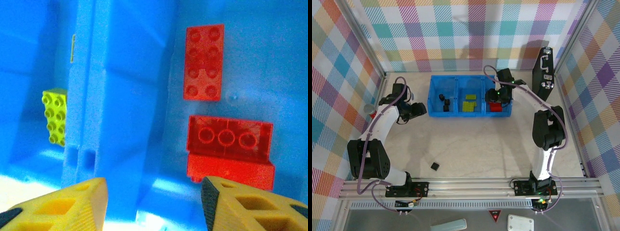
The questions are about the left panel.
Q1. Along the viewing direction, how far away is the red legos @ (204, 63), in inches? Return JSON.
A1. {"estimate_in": 6}

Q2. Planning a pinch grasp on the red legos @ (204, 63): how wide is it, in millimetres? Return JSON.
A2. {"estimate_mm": 32}

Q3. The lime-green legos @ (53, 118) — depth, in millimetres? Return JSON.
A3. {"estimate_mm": 206}

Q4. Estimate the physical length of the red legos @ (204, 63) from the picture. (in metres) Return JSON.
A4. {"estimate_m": 0.06}

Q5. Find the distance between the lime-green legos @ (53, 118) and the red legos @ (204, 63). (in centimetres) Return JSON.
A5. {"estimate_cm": 17}

